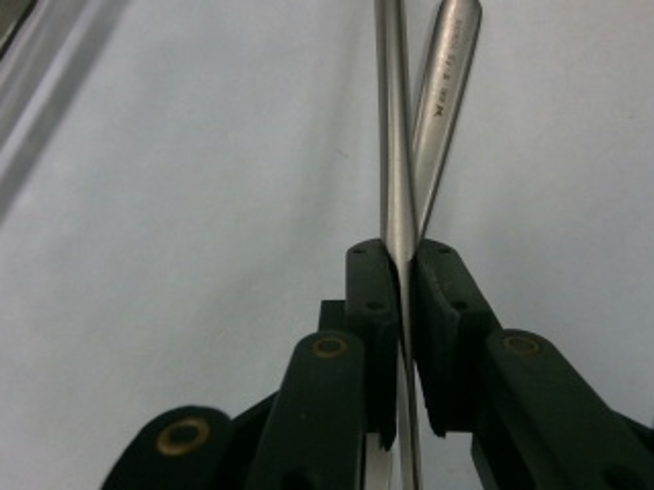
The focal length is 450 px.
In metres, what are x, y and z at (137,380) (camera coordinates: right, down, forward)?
(-0.058, 0.042, 0.141)

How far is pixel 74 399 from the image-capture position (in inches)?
5.65

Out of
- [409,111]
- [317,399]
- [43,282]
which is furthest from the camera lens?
[43,282]

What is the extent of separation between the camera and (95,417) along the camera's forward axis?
0.14 metres

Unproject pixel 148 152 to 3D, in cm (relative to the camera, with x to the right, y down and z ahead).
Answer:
(-5.5, -2.9, 14.1)

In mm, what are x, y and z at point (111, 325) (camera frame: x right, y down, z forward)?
(-66, 25, 142)

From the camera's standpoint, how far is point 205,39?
139 mm

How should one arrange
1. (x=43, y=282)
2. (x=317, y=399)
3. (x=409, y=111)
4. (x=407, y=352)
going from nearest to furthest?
(x=317, y=399), (x=407, y=352), (x=409, y=111), (x=43, y=282)

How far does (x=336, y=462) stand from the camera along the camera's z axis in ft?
0.16

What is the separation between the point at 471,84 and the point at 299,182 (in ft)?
0.20

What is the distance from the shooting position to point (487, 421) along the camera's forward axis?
6.6 cm

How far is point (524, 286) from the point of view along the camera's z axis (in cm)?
12.8

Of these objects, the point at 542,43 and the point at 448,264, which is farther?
the point at 542,43

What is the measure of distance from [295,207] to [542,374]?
90mm

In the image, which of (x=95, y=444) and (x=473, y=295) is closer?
(x=473, y=295)

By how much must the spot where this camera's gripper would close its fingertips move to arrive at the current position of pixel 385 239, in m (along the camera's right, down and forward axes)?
(-0.005, -0.009, -0.007)

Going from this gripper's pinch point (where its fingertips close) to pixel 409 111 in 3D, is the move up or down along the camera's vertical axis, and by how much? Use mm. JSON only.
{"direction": "up", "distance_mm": 46}

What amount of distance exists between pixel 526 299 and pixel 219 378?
96 millimetres

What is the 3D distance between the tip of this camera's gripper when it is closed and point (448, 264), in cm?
2.3

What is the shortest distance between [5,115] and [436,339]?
0.15m

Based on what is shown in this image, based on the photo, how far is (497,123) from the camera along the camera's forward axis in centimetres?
12.9

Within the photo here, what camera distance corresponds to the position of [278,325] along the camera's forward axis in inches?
5.38

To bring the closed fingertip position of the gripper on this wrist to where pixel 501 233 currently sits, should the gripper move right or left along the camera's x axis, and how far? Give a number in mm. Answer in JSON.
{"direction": "right", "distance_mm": 34}

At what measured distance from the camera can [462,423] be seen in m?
0.07

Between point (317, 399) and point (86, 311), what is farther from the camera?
point (86, 311)

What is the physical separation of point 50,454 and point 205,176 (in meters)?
0.10

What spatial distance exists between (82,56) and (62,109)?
1.8 cm
